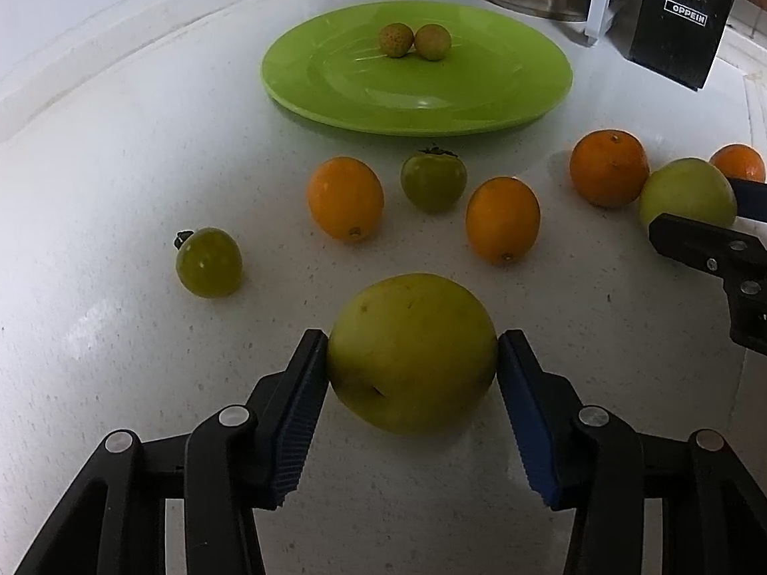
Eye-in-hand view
[request] To get the green plate at (501, 75) onto the large green fruit at (411, 348), is the required image direction down or up?
[reply] Down.
[request] To sit in the horizontal centre of the image, should the green plate at (501, 75) move right or left?
[reply] Left.
[request] Which is it for the large green fruit at (411, 348) to reach the green plate at (501, 75): farther from the camera, or closer to it?
[reply] Farther.
[request] if the fingers only open to 3 centimetres, is the large green fruit at (411, 348) too wide for them? True or false?
[reply] True.
